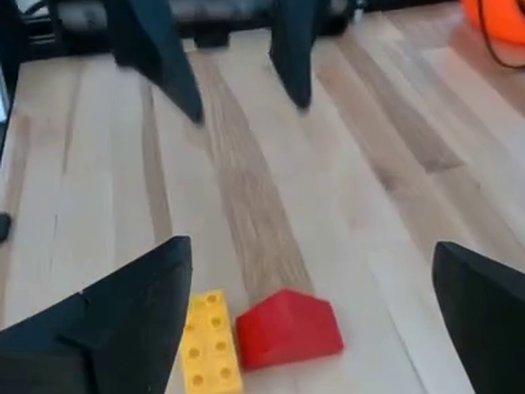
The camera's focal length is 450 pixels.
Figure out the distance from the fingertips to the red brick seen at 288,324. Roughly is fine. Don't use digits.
one hundred sixty-five millimetres
